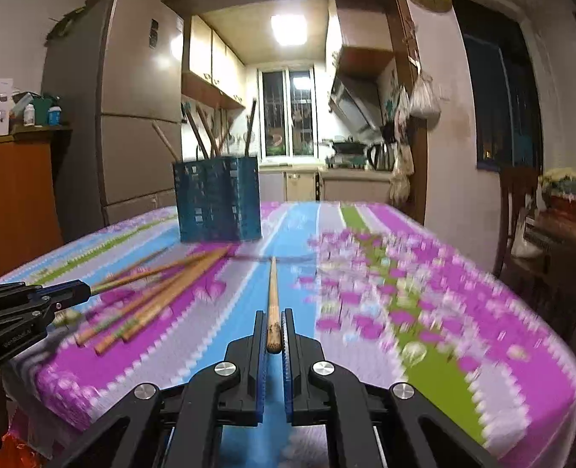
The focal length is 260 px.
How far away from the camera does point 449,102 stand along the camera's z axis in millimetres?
1137

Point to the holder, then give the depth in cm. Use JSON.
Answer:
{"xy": [217, 199], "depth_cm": 40.0}

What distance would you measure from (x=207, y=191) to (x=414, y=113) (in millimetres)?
1241

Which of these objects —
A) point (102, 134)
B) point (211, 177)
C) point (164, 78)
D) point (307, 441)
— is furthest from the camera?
point (164, 78)

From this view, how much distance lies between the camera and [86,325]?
0.175 meters

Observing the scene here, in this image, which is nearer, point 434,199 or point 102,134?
point 102,134

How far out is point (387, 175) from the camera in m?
1.570

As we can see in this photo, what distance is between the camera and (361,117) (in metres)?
2.227

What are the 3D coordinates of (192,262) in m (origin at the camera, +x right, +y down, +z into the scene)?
(-0.127, 0.037, 0.332)

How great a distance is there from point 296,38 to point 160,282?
3099 millimetres

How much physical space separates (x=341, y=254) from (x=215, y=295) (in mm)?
177

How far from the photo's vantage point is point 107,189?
785 mm

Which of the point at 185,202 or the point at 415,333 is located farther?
the point at 185,202

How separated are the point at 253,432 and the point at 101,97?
42.04 inches

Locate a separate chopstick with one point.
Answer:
[272,290]

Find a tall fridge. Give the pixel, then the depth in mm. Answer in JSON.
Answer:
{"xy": [132, 129], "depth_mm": 875}

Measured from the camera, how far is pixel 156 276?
0.288 m

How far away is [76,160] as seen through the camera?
2.529 ft

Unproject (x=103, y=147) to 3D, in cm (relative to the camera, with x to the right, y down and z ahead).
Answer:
(-66.2, -32.9, 74.2)

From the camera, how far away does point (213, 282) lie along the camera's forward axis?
0.891 feet
